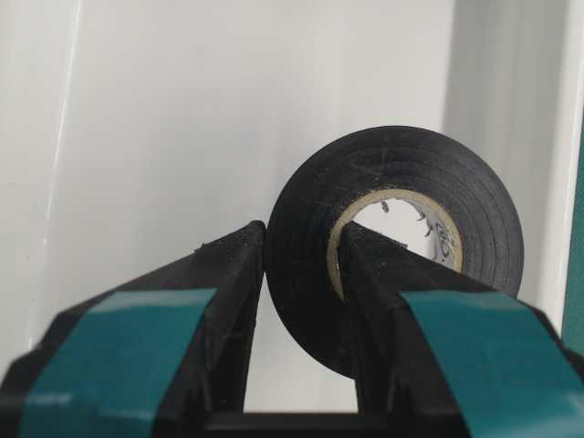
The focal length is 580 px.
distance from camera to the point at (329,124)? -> about 23.9 cm
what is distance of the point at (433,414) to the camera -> about 6.7 cm
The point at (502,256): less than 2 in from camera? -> no
